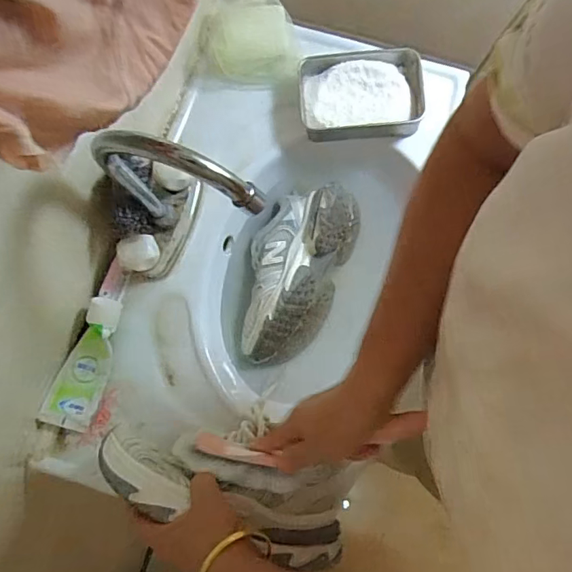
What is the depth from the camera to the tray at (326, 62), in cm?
60.3
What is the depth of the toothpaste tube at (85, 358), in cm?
53.5
